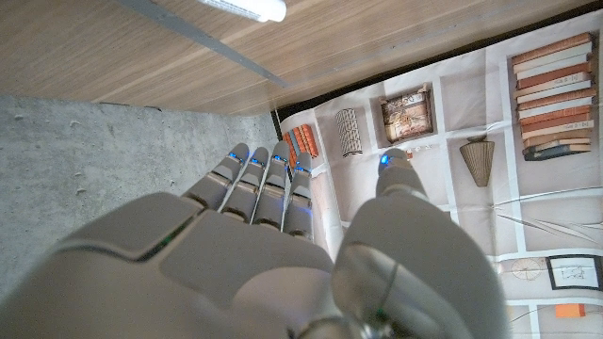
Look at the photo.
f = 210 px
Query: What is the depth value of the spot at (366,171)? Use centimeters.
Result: Approx. 65.8 cm
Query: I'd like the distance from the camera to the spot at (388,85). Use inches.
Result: Approx. 23.7 in
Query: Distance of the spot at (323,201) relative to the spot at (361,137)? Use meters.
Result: Approx. 0.241 m
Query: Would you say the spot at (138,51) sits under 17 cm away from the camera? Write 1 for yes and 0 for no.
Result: 0
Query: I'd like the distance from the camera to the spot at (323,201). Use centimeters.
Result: Approx. 74.7 cm
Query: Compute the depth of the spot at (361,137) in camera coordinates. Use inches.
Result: Approx. 25.5 in
